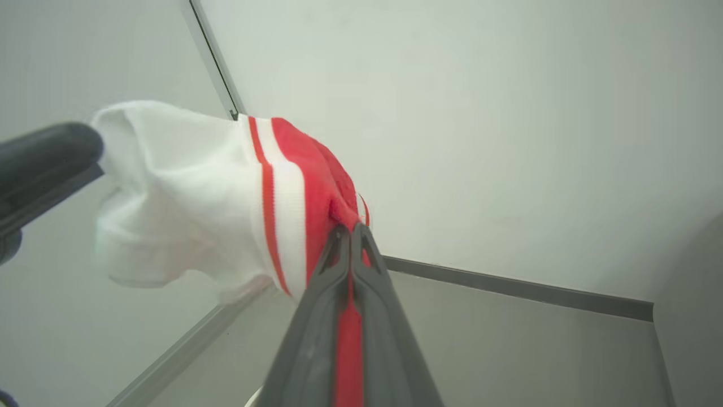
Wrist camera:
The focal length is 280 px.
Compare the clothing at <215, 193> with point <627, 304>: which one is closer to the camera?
The clothing at <215, 193>.
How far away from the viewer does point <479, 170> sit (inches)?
20.1 inches.
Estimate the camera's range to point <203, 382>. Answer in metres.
0.607 metres.
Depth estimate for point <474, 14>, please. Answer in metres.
0.390 metres.
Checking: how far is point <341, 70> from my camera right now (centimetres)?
54.5 centimetres.
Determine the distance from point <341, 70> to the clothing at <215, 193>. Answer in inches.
20.6 inches.
